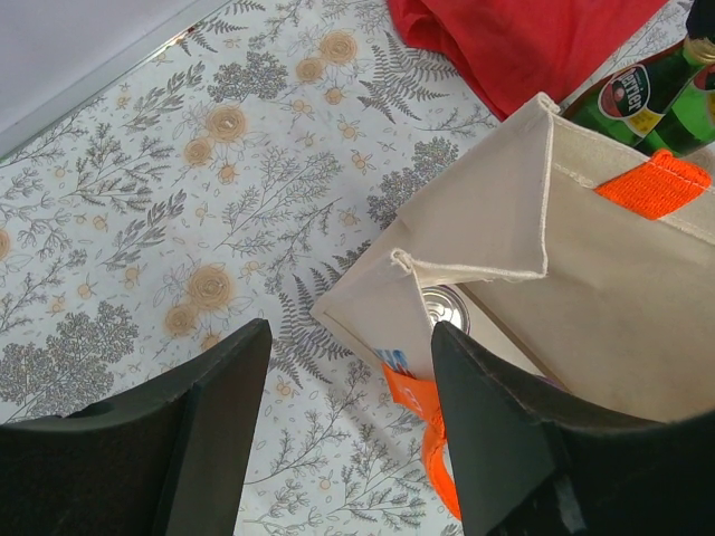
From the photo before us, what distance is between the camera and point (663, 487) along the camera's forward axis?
0.04 metres

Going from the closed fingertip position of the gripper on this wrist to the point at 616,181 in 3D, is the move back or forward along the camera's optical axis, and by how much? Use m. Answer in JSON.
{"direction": "forward", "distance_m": 0.066}

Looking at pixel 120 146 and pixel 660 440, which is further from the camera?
pixel 120 146

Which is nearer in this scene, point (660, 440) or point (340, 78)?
point (660, 440)

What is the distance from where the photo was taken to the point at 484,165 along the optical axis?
0.819 ft

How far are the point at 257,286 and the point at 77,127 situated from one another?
251 millimetres

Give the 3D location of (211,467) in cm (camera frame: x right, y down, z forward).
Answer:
(-3.2, 4.1, 9.2)

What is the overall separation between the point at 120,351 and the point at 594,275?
16.48 inches

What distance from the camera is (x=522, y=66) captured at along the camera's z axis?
0.46m

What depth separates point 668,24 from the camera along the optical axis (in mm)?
493

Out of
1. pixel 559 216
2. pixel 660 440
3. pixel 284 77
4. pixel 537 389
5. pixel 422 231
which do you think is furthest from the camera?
pixel 284 77

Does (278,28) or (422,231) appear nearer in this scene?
(422,231)

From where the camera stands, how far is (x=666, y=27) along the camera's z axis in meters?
0.49

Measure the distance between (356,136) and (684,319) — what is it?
12.93 inches

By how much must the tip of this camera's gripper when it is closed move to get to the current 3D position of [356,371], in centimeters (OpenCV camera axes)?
(0.1, 7.5, 27.1)

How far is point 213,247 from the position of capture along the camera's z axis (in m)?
0.43

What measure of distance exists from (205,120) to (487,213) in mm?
337

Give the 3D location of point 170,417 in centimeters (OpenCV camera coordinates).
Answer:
(-3.2, 2.4, 7.2)

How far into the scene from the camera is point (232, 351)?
0.361 ft

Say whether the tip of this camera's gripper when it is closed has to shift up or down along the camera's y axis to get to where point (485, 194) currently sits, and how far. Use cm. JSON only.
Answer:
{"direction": "up", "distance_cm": 6.4}

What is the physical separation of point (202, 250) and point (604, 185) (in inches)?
13.87

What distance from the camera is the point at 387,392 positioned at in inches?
16.49

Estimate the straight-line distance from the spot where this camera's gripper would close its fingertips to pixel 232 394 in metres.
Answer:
0.05

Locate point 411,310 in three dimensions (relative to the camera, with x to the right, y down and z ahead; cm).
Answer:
(2.3, 1.6, 19.5)

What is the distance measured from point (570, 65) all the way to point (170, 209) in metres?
0.45

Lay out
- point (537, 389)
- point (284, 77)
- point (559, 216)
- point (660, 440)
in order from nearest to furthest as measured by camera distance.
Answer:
point (660, 440)
point (537, 389)
point (559, 216)
point (284, 77)

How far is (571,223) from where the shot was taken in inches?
10.46
